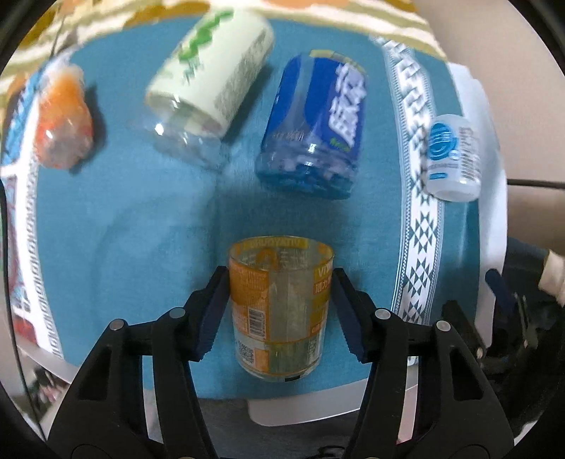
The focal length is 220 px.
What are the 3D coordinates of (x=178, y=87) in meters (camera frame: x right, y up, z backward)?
(-0.054, 0.068, -0.091)

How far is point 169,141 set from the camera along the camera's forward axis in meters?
0.14

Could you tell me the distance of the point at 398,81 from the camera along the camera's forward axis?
0.604 feet

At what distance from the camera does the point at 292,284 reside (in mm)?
91

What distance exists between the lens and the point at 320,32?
16.8 cm

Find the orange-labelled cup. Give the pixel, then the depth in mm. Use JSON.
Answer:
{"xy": [280, 311], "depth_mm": 92}

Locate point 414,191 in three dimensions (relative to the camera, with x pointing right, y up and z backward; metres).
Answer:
(0.135, 0.025, -0.189)

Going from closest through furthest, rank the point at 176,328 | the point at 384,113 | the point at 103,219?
the point at 176,328 → the point at 103,219 → the point at 384,113

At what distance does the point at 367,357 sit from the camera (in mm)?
61

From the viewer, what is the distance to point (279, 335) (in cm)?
9.3

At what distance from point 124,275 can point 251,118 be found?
16.9 cm

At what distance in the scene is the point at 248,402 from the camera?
0.16 metres

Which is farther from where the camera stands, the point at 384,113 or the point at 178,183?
the point at 384,113

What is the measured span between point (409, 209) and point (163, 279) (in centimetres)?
23.2

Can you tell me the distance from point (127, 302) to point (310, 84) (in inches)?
8.59

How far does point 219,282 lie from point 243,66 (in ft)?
0.40

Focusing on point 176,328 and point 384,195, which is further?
point 384,195

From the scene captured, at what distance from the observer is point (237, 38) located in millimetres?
97
